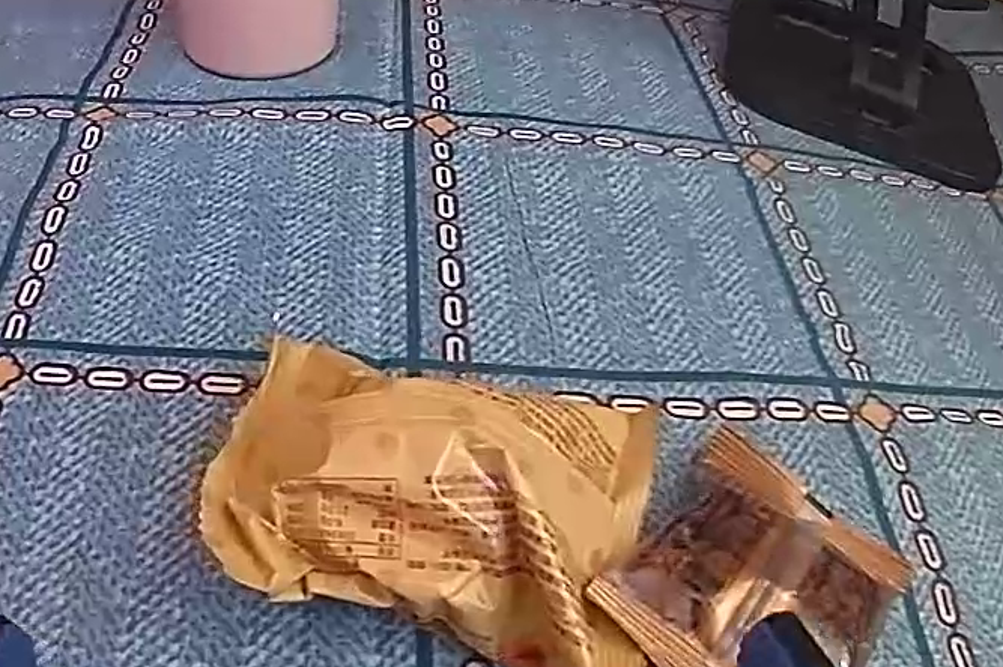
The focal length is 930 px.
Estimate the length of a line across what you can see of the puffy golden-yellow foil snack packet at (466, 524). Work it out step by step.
Actual span ≈ 9.0 cm
Opposite edges: (204, 473), (623, 556)
Span in pixels = √((623 − 204)² + (556 − 473)²) = 427 px
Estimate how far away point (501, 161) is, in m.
0.314
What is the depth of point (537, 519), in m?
0.173
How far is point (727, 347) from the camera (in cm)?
26.1
